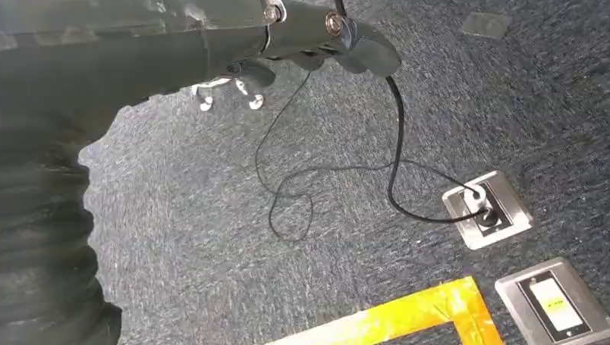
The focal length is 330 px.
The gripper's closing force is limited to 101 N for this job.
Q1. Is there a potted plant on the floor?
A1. No, there isn't

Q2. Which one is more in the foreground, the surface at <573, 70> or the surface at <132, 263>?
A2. the surface at <573, 70>

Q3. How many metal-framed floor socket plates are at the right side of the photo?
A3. There are two metal-framed plates.

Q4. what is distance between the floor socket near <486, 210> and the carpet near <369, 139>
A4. 11.1 inches

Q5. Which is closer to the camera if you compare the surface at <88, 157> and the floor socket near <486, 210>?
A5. the floor socket near <486, 210>

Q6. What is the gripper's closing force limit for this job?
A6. The closing force limit is 101 N.

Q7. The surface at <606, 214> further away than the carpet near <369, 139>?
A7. nope

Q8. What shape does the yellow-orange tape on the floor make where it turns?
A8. A right-angle corner

